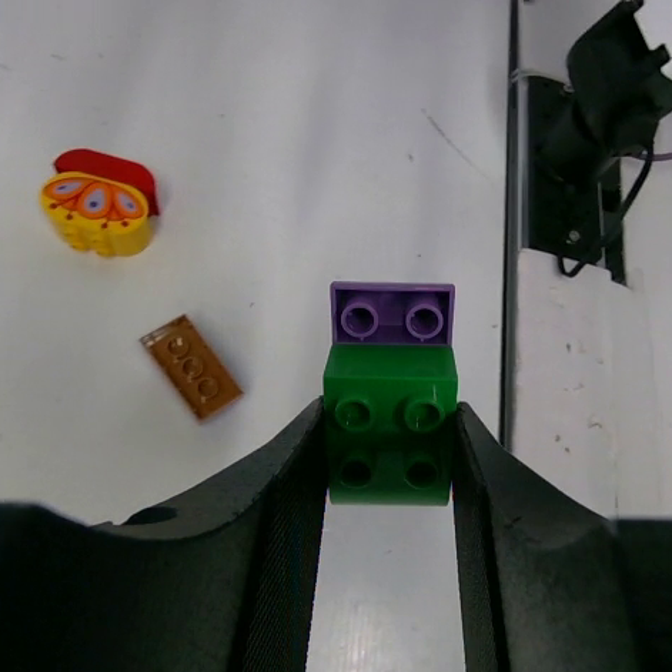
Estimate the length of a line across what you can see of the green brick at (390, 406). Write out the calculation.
True size ≈ 4.0 cm
Opposite edges: (389, 502), (391, 346)
Size in pixels = sqrt((391 - 389)^2 + (502 - 346)^2) = 156 px
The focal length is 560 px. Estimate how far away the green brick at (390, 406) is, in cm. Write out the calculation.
Depth = focal length * true size / size in pixels = 560 * 4.0 / 156 = 14.4 cm
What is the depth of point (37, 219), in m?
0.375
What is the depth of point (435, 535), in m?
0.385
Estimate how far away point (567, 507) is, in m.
0.082
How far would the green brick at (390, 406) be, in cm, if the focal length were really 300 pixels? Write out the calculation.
Depth = focal length * true size / size in pixels = 300 * 4.0 / 156 = 7.7 cm
